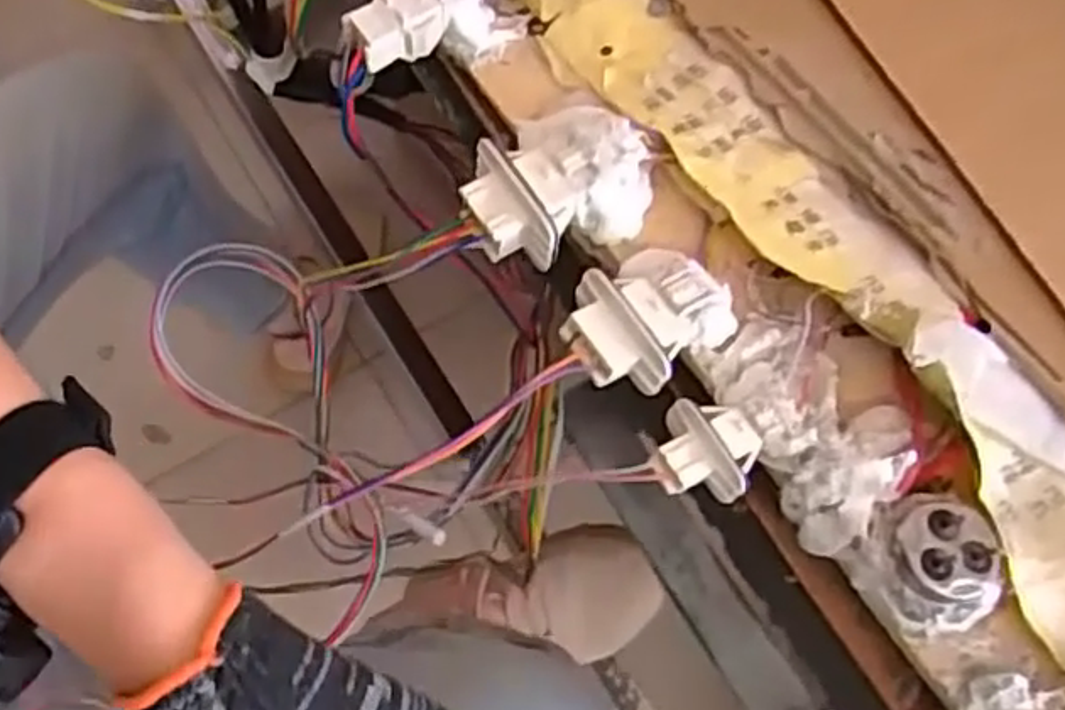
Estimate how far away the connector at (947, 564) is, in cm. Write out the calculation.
Edges: (945, 494), (945, 634)
Actual size ≈ 3.9 cm
Apparent size = 634 − 494 = 140 px
Focal length ≈ 1010 px
Depth = focal length × actual size ÷ apparent size = 1010 × 3.9 ÷ 140 = 28.1 cm
